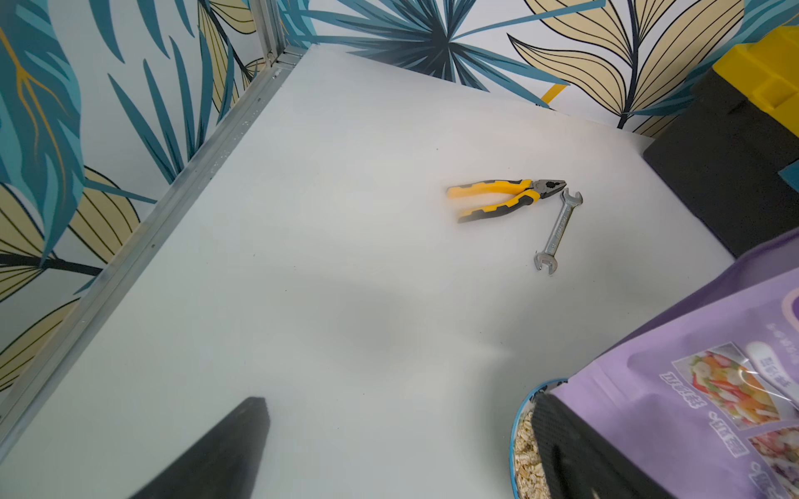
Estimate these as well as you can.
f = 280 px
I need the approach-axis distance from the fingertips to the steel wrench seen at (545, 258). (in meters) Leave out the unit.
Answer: 0.239
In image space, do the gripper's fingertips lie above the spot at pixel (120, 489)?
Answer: yes
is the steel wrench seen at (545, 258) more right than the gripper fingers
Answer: yes
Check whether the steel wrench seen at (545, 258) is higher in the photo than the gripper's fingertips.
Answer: yes
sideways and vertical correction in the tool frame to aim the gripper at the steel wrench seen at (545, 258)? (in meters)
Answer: right by 0.180; down by 0.079
